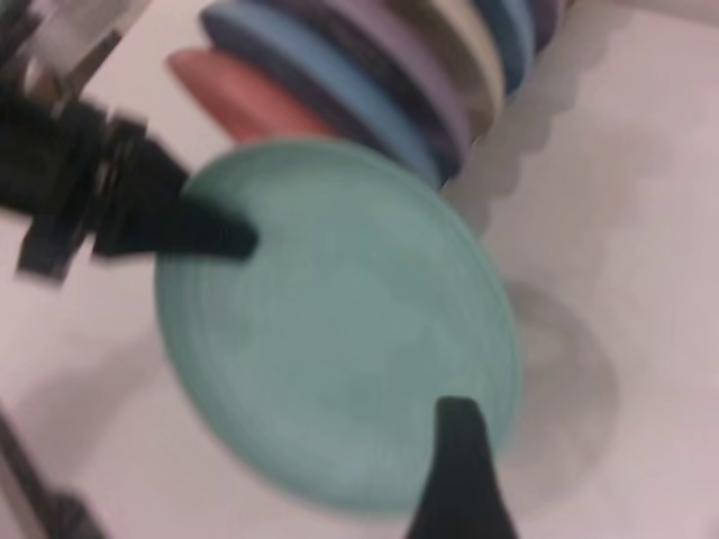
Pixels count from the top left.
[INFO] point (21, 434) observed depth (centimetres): 64.5
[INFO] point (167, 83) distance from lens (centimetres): 73.6
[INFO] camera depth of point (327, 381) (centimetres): 37.1
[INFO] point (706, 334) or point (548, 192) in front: point (706, 334)
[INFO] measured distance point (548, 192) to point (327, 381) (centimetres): 21.4
